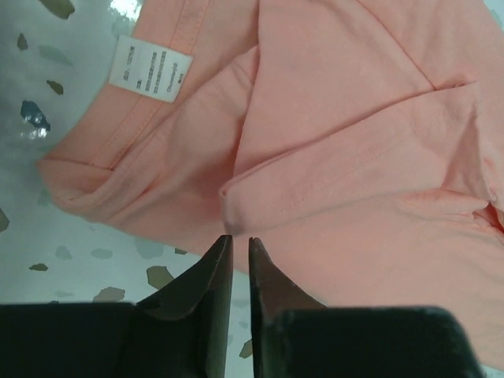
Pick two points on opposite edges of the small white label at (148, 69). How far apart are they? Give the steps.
Actual size ≈ 2.6 cm
Opposite edges: (141, 94), (156, 45)
Size in pixels = √((156 - 141)² + (94 - 45)²) = 51 px
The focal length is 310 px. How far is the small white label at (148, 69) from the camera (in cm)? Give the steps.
Distance from the camera = focal length × actual size / size in pixels = 310 × 2.6 / 51 = 15.8 cm
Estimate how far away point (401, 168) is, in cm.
20.3
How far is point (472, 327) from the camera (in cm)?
32.4
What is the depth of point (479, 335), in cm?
33.4
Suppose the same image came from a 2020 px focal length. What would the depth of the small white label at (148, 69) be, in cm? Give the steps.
Distance from the camera = focal length × actual size / size in pixels = 2020 × 2.6 / 51 = 103.0 cm
